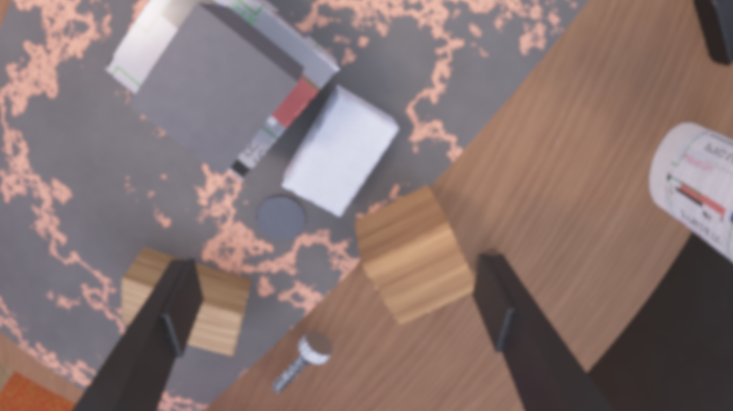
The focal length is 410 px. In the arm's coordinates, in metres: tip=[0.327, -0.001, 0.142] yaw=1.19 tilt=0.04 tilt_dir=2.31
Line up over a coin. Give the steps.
Coin: at (281, 216)
Spot straight below the gripper: (334, 205)
Error right in the picture ≈ -0.025 m
Error up in the picture ≈ -0.014 m
Picture right, in the arm's axes = (cos(yaw), sin(yaw)) = (cos(1.19), sin(1.19)) = (0.372, 0.928)
Picture up, in the arm's axes = (-sin(yaw), cos(yaw)) = (-0.928, 0.372)
Move = error right × picture right + error up × picture up = -0.025 × (0.372, 0.928) + (-0.014) × (-0.928, 0.372) = (0.004, -0.028) m
Target = tip + move = (0.327, -0.001) + (0.004, -0.028) = (0.331, -0.029) m
Distance to move = √(0.004² + (-0.028)²) = 0.028 m
Lined up before moving (within 0.02 m)? 0.028 ≥ 0.02, so no
